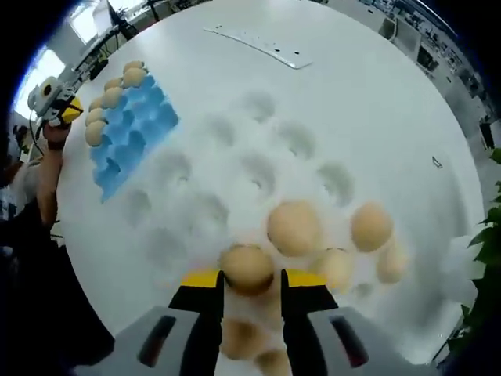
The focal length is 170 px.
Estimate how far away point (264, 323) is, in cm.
10.4
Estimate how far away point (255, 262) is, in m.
0.109
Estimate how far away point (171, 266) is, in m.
0.124
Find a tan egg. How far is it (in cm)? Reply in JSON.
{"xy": [294, 227], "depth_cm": 11.6}
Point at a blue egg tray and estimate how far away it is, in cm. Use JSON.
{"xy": [143, 117], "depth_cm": 15.5}
